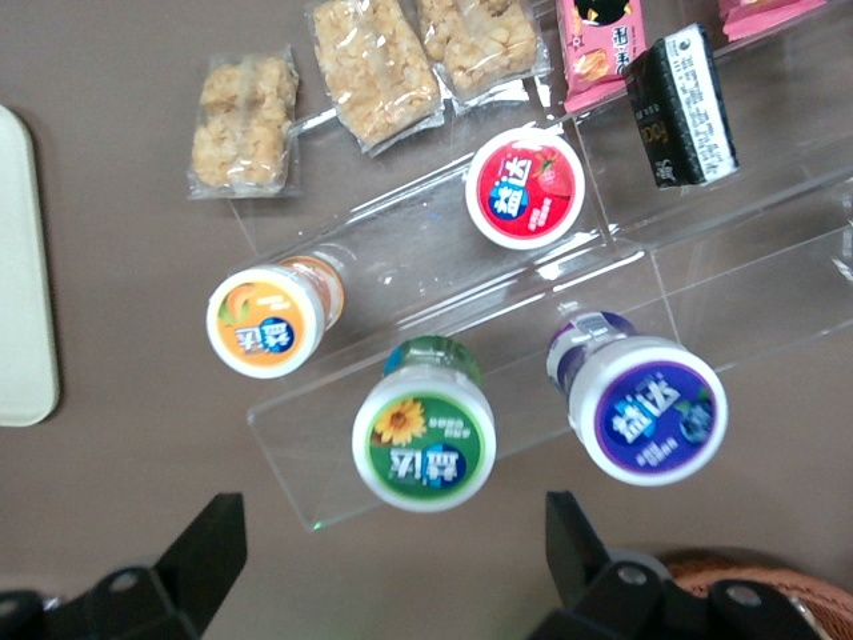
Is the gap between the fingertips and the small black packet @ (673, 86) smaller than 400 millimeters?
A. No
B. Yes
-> B
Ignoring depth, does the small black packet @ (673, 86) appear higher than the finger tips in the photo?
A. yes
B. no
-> A
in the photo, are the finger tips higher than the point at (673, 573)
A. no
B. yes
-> B
